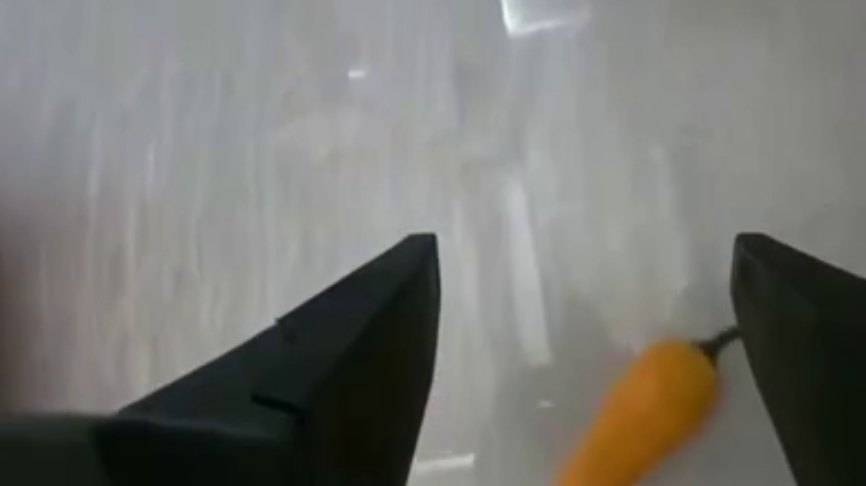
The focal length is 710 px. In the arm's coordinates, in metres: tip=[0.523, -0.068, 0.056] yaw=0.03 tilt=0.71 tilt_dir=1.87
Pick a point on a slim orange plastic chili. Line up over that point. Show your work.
Slim orange plastic chili: at (628, 436)
Spot straight below the gripper: (623, 312)
Error right in the image ≈ 0.000 m
Error up in the image ≈ -0.025 m
Image right, in the arm's axes = (cos(yaw), sin(yaw)) = (cos(0.03), sin(0.03)) = (1.000, 0.030)
Image up, in the arm's axes = (-sin(yaw), cos(yaw)) = (-0.030, 1.000)
Move = error right * image right + error up * image up = 0.000 * (1.000, 0.030) + (-0.025) * (-0.030, 1.000) = (0.001, -0.025) m
New position = tip + move = (0.523, -0.068) + (0.001, -0.025) = (0.524, -0.093) m
Distance to move = sqrt(0.001^2 + (-0.025)^2) = 0.025 m
Already lined up (within 0.02 m)? 0.025 >= 0.02, so no
